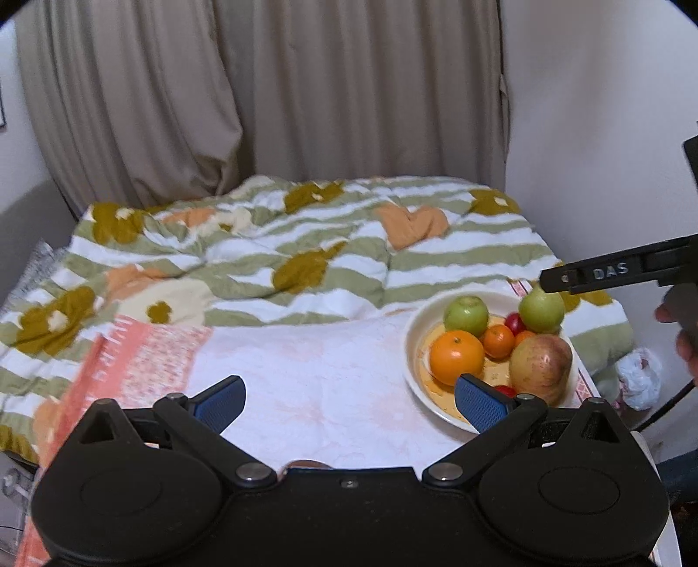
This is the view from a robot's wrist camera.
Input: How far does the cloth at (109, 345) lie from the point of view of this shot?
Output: 39.7 cm
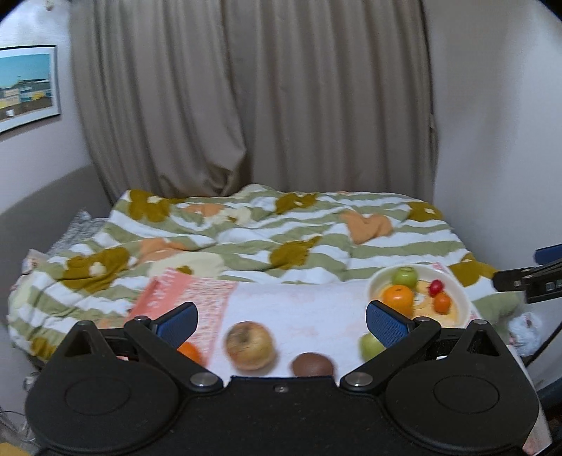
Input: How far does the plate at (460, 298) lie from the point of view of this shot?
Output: 39.6 cm
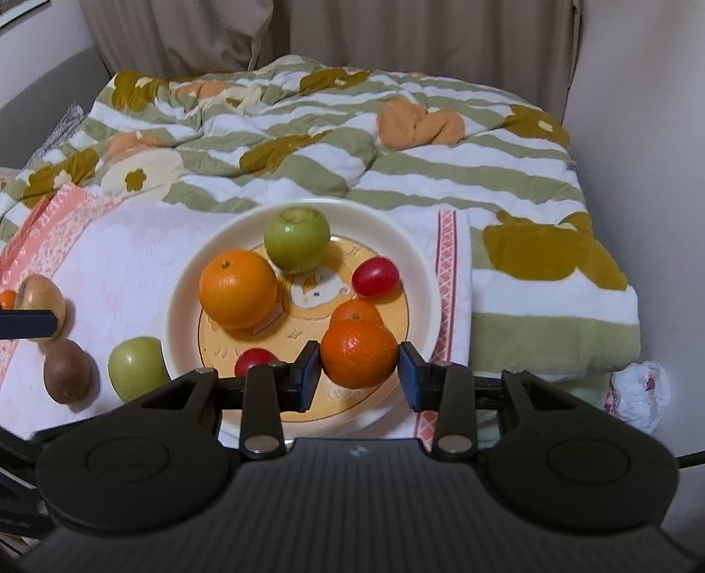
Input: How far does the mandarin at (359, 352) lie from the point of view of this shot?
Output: 12.8 cm
